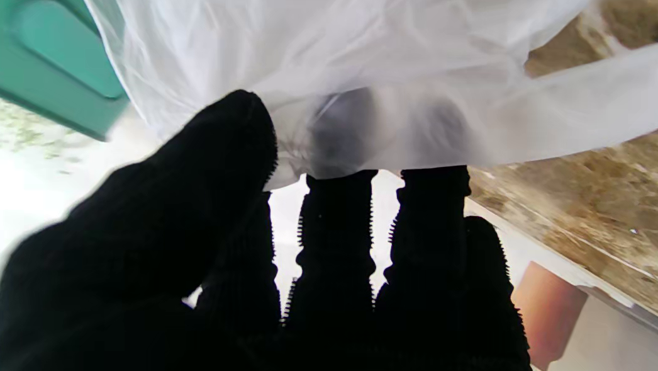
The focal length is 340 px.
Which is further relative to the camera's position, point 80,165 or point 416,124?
point 80,165

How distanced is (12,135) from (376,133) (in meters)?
0.65

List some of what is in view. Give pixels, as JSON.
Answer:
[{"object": "glove", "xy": [344, 41]}]

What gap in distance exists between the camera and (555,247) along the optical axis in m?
0.37

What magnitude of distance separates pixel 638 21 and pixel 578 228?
0.716 feet

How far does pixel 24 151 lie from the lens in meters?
0.50

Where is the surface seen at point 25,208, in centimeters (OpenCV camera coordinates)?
(-44.8, 3.4, 47.8)

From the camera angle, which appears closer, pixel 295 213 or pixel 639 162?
pixel 639 162

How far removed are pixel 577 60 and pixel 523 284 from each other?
331mm

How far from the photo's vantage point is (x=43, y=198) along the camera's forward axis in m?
0.48

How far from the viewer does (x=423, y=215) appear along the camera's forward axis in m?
0.11

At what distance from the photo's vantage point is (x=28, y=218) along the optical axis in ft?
1.56

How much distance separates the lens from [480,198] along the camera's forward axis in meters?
0.37

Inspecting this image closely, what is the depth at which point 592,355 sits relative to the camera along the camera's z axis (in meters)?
0.40

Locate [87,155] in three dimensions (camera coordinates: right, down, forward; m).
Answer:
(-0.362, -0.044, 0.493)

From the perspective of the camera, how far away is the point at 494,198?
34.9cm

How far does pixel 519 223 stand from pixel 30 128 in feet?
2.27

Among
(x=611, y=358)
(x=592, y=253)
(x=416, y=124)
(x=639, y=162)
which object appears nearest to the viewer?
(x=416, y=124)
